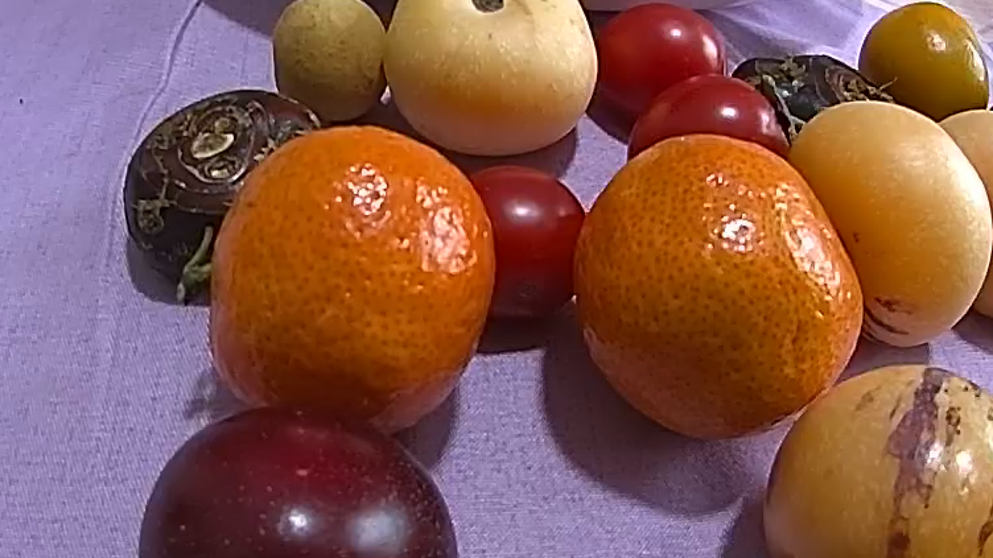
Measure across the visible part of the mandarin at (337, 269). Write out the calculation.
True span: about 3.7 cm
Opposite edges: (217, 247), (489, 298)
Apparent span = sqrt((489 - 217)^2 + (298 - 247)^2) = 277 px
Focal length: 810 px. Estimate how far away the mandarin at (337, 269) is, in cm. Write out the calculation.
Distance = focal length * true span / apparent span = 810 * 3.7 / 277 = 10.8 cm
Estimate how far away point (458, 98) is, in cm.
15.1
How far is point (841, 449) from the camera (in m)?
0.093
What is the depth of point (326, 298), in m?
0.100
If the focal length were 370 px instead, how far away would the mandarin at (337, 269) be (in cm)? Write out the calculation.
Distance = focal length * true span / apparent span = 370 * 3.7 / 277 = 4.9 cm
